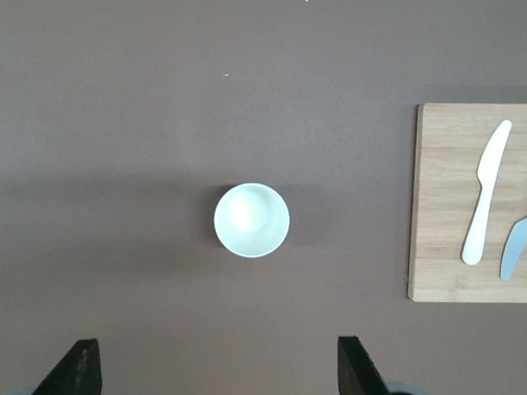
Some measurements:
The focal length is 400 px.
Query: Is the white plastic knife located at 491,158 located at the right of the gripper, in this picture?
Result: yep
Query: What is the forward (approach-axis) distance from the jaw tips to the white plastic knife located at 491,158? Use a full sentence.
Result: The along-axis distance from the fingertips to the white plastic knife located at 491,158 works out to 0.307 m.
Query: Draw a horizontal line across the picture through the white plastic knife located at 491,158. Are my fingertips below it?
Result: Yep.
